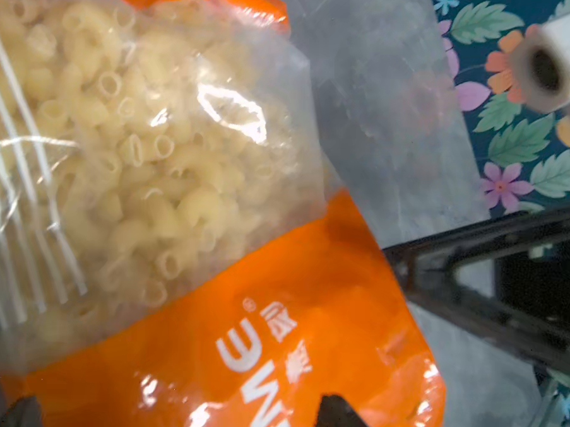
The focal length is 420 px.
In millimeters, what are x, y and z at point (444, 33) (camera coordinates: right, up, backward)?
(214, 241, -651)

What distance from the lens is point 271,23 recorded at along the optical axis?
19.7 centimetres

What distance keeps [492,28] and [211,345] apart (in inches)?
24.62

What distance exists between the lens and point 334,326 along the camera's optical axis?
0.552 feet

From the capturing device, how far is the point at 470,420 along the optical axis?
41.0cm

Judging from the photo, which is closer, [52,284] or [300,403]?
[52,284]

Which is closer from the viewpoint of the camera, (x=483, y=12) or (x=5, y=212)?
(x=5, y=212)

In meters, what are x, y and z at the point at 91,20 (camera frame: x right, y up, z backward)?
(-0.065, 0.061, -0.128)

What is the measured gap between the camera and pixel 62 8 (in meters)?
0.12

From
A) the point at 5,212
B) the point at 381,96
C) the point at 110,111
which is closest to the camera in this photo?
the point at 5,212

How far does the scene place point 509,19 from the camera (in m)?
0.61

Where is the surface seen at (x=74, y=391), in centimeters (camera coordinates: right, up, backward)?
(-5.7, -4.5, -10.8)

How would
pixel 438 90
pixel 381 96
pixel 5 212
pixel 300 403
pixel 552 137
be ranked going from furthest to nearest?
pixel 552 137, pixel 438 90, pixel 381 96, pixel 300 403, pixel 5 212

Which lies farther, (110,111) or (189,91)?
(189,91)

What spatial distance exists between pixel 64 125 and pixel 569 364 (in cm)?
16.3

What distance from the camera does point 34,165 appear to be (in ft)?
0.36

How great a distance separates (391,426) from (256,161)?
10.6cm

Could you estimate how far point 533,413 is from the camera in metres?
0.54

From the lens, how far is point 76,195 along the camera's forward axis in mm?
118

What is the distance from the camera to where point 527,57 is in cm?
21.6

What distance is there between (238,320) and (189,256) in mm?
25

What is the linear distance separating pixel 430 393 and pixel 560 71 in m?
0.13
